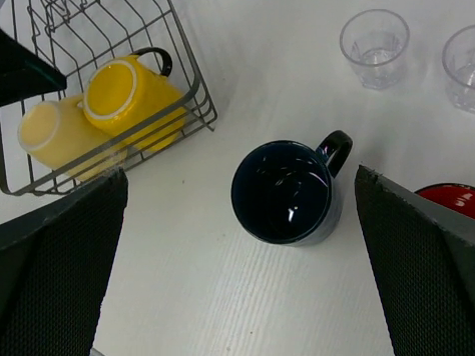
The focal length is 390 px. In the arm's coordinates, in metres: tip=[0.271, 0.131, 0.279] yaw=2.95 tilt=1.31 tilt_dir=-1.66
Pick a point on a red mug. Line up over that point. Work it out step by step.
Red mug: pixel (470, 201)
Where the gripper would land: (340, 249)
Offset right in the picture ≈ 0.108 m
Offset up in the picture ≈ 0.021 m
Picture right, in the arm's axes = (cos(yaw), sin(yaw)) = (cos(2.95), sin(2.95)) = (-0.982, 0.190)
Picture up, in the arm's axes = (-sin(yaw), cos(yaw)) = (-0.190, -0.982)
Move = offset right × picture right + offset up × picture up = 0.108 × (-0.982, 0.190) + 0.021 × (-0.190, -0.982) = (-0.110, 0.000) m
New position = tip + move = (0.271, 0.131) + (-0.110, 0.000) = (0.161, 0.131) m
Distance to move = √((-0.110)² + 0.000²) = 0.110 m
Lined up before moving (within 0.02 m)? 0.110 ≥ 0.02, so no
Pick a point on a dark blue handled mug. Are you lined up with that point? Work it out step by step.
Dark blue handled mug: pixel (288, 203)
Where the gripper would land: (340, 249)
Offset right in the picture ≈ -0.048 m
Offset up in the picture ≈ 0.049 m
Picture right, in the arm's axes = (cos(yaw), sin(yaw)) = (cos(2.95), sin(2.95)) = (-0.982, 0.190)
Picture up, in the arm's axes = (-sin(yaw), cos(yaw)) = (-0.190, -0.982)
Move = offset right × picture right + offset up × picture up = -0.048 × (-0.982, 0.190) + 0.049 × (-0.190, -0.982) = (0.038, -0.057) m
New position = tip + move = (0.271, 0.131) + (0.038, -0.057) = (0.309, 0.074) m
Distance to move = √(0.038² + (-0.057)²) = 0.069 m
Lined up (within 0.02 m)? 0.069 ≥ 0.02, so no
